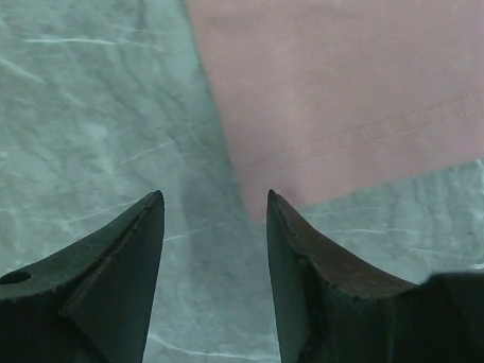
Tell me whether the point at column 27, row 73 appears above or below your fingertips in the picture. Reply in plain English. In the picture, the point at column 27, row 73 is above the fingertips.
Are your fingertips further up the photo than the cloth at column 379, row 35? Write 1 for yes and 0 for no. 0.
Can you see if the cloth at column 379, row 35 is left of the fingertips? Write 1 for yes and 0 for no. 0
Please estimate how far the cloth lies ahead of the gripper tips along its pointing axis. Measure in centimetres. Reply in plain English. 4.5 cm in the pointing direction.
